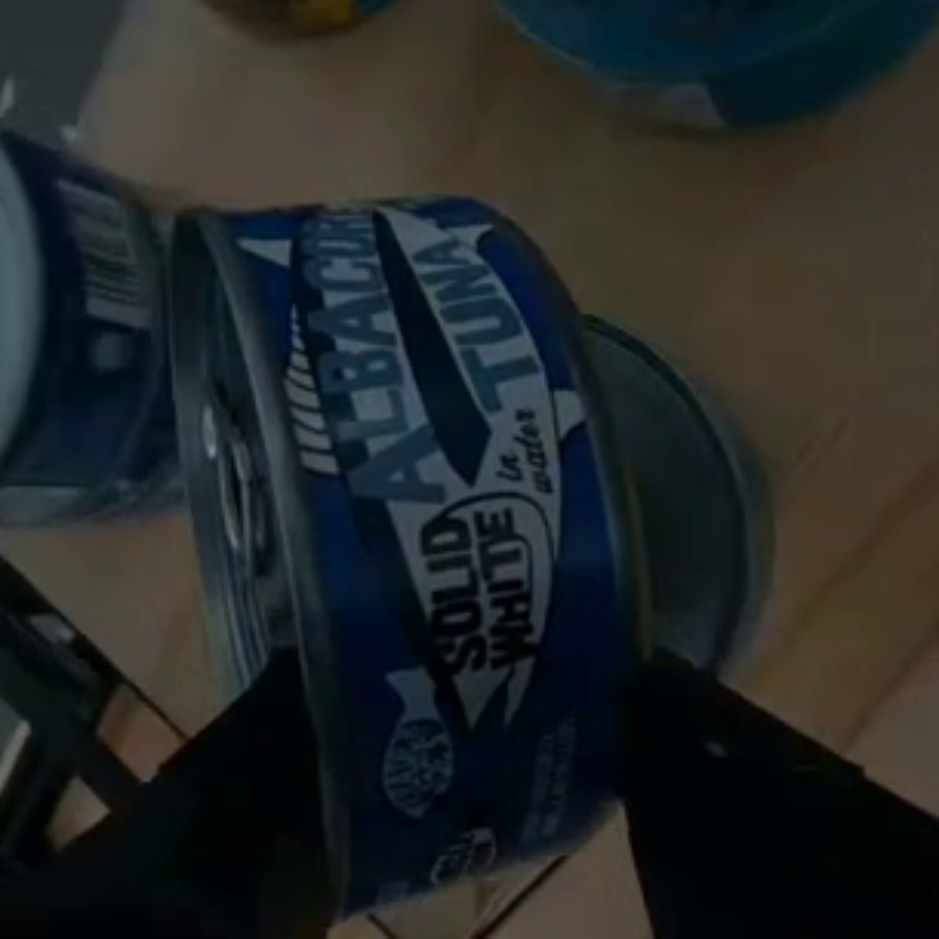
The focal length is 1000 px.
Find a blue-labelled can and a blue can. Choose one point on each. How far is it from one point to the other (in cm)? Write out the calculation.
Blue-labelled can: pixel (407, 491), depth ≈ 8.6 cm
Blue can: pixel (728, 47), depth ≈ 14.5 cm
Gap in the image plane ≈ 8.2 cm
Depth gap = 14.5 - 8.6 = 5.9 cm
Straight-line distance = sqrt(gap in the image plane^2 + depth gap^2) = sqrt(8.2^2 + 5.9^2) = 10.1 cm
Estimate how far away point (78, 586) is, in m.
0.26
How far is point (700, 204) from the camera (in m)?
0.18
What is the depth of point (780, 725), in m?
0.09
